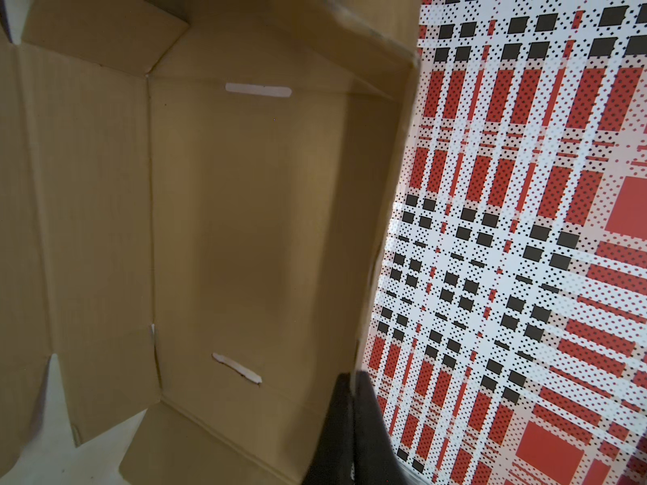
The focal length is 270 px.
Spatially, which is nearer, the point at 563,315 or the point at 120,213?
the point at 120,213

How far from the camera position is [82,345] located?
0.579ft

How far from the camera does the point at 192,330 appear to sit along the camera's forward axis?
0.189 m

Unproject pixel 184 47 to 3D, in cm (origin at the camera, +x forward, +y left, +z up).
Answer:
(15.1, 7.3, 9.8)

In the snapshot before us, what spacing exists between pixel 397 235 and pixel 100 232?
0.440 m

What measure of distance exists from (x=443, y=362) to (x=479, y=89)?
1.434ft

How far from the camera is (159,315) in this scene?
0.202 meters

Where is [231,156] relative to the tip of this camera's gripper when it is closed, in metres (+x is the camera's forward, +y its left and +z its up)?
(0.059, 0.058, 0.093)

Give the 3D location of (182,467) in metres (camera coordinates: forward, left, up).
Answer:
(0.193, 0.093, -0.140)

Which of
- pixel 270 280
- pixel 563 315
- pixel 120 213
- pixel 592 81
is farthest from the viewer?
pixel 563 315

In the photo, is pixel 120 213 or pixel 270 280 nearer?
pixel 270 280

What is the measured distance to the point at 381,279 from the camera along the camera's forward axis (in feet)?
1.801

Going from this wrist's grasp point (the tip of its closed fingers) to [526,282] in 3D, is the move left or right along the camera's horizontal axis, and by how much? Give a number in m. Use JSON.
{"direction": "right", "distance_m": 0.302}

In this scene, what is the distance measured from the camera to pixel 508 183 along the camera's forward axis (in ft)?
1.272

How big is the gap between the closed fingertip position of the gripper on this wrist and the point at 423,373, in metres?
0.494

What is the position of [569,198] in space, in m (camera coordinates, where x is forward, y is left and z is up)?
(0.343, -0.338, 0.056)

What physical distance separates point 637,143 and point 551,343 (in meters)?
0.271

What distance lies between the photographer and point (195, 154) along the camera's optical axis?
0.166m

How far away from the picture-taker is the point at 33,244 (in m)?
0.151

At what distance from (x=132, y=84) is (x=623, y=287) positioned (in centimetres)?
54.0

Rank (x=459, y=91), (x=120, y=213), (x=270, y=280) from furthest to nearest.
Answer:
(x=459, y=91) > (x=120, y=213) > (x=270, y=280)

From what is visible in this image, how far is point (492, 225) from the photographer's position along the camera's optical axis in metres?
0.410

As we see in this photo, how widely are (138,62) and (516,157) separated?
0.445 meters

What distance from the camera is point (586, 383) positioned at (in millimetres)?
357

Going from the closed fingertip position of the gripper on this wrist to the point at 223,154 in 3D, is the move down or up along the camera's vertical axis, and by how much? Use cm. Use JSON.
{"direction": "up", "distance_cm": 9.5}

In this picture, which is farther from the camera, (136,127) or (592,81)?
(592,81)

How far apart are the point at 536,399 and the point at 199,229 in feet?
1.710
